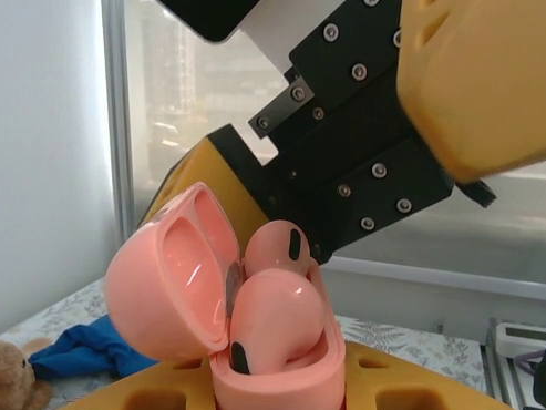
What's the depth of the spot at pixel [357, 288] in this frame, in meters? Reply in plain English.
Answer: The spot at pixel [357, 288] lies at roughly 0.855 meters from the camera.
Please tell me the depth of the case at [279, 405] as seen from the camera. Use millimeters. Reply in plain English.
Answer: In this image, the depth of the case at [279, 405] is roughly 59 millimeters.
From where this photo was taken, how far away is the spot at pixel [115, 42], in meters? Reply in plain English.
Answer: Measured from the camera, the spot at pixel [115, 42] is 0.826 meters away.
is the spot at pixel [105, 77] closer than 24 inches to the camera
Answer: No
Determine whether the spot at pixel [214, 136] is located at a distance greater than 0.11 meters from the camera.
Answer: Yes
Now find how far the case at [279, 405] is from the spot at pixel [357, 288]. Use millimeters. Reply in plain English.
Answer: The distance of the spot at pixel [357, 288] from the case at [279, 405] is about 824 millimeters.
